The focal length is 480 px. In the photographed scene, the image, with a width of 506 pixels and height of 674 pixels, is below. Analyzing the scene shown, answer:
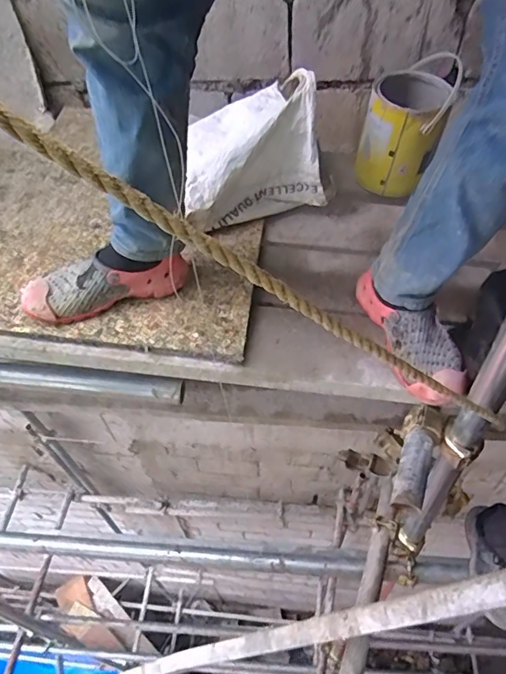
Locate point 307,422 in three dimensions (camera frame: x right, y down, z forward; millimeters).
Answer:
(149, 232, 1300)

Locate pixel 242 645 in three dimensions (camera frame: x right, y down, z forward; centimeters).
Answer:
(-2.3, 69.5, 107.9)

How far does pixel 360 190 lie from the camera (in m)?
1.058

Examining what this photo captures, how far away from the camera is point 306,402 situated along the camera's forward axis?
130.8cm

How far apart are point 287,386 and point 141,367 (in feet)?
0.814

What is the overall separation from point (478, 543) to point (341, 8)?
127.1 cm

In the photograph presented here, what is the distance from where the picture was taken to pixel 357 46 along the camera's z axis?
1132 millimetres

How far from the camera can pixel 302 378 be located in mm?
795

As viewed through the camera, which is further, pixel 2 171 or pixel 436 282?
pixel 2 171

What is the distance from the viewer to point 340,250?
0.974 metres

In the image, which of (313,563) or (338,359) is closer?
(338,359)

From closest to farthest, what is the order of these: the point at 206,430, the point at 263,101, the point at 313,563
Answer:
1. the point at 263,101
2. the point at 313,563
3. the point at 206,430

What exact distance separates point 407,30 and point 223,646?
1523 millimetres

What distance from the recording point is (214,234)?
0.934 meters

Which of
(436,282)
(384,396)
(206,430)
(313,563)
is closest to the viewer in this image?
(436,282)

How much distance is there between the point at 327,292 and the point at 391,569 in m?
0.709

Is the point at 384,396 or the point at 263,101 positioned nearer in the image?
the point at 384,396

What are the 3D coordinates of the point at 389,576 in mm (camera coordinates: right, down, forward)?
(325, 571, 1139)

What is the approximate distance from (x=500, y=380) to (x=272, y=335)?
0.360 metres

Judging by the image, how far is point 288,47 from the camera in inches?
45.34

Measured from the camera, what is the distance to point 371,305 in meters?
0.831

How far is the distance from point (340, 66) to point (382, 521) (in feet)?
3.634

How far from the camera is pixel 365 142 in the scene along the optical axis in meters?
1.020
